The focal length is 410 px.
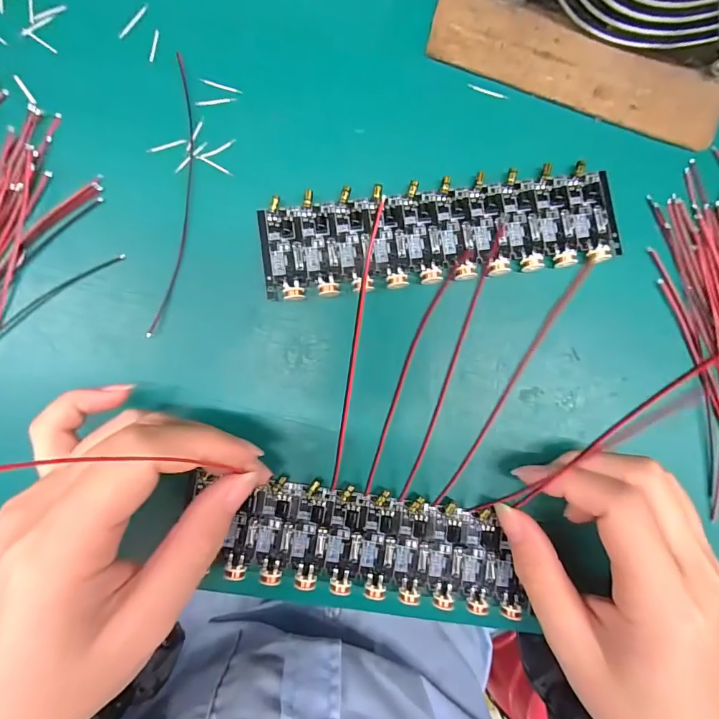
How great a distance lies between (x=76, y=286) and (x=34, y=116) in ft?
0.25

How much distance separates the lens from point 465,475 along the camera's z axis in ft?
0.64

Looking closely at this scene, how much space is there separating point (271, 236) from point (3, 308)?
12.6 centimetres

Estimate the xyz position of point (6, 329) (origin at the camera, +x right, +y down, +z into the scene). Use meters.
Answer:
(-0.161, -0.014, 0.188)

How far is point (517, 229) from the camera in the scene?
0.19 m

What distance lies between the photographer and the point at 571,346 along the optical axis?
0.649 feet

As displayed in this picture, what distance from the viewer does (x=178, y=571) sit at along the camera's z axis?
0.448ft

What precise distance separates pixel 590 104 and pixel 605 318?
0.335 feet

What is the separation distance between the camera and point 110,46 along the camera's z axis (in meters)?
0.19

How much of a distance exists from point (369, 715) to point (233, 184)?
26.3cm

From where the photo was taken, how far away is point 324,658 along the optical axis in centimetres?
21.7

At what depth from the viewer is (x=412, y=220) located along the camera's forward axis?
0.629ft

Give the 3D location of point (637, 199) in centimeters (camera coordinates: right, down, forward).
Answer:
(13.4, -7.7, 19.9)

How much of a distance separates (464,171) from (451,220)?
0.03 m

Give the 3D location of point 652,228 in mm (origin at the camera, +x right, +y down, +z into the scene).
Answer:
(141, -63, 198)

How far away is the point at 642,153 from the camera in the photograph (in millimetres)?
197

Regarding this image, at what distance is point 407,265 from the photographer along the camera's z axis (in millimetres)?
190

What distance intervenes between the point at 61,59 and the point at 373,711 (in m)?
0.34
